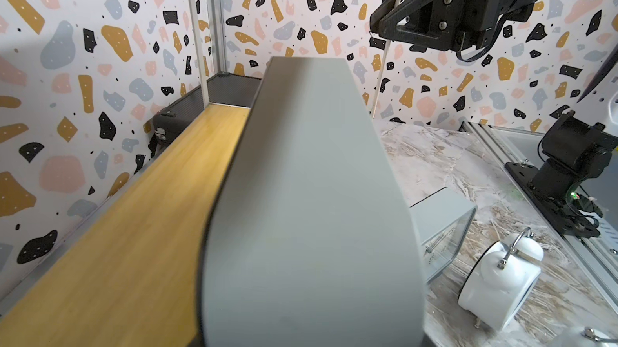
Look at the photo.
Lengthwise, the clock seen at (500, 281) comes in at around 4 inches.
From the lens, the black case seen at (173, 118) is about 19 inches away.
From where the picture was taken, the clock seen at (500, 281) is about 10 inches away.
